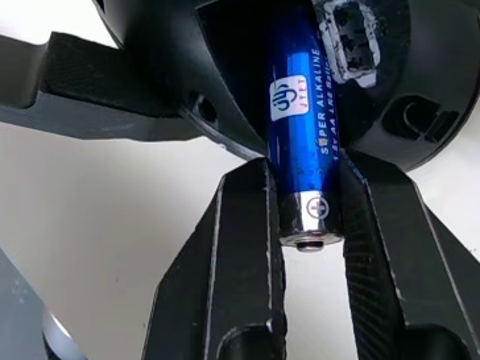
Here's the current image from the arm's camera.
The width across the battery at pixel x=303, y=148 works out to 0.5 in.
The physical length of the battery at pixel x=303, y=148 comes to roughly 1.9 in.
Measured from the camera, the battery at pixel x=303, y=148 is 3.8 in away.
